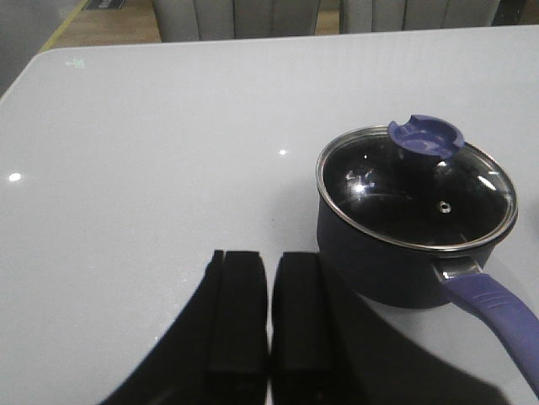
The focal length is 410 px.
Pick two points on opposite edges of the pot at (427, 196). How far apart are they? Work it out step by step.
Real size: about 15.6 cm
Edge pixels: (411, 307), (494, 161)
Size in the image = sqrt((494 - 411)^2 + (307 - 161)^2) = 168 px
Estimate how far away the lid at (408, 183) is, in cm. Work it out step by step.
Real size: about 17.0 cm
Edge pixels: (317, 183), (511, 183)
Size in the image = 511 - 317 = 194 px
Distance from the camera = focal length * real size / size in the image = 410 * 17.0 / 194 = 35.9 cm
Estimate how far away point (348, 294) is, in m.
0.10
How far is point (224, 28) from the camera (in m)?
1.31
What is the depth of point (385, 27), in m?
1.32
